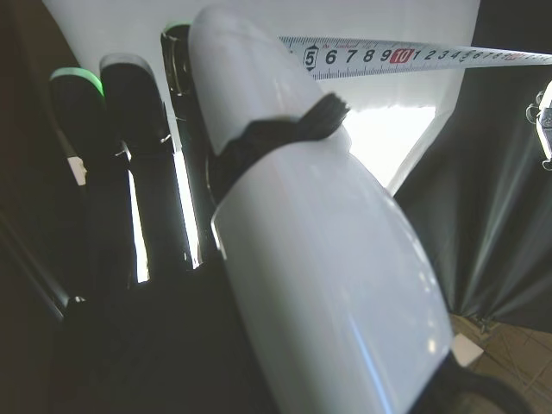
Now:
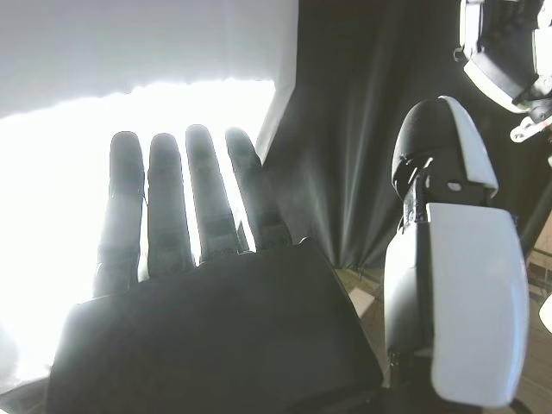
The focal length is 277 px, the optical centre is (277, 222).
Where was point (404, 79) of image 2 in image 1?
out of view
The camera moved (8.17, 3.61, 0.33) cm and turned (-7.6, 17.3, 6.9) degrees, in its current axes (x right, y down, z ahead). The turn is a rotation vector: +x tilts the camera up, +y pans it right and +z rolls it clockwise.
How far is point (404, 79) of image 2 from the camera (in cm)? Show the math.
Match in image 1: out of view, so can't triangulate
Depth by eye: about 72.7 cm
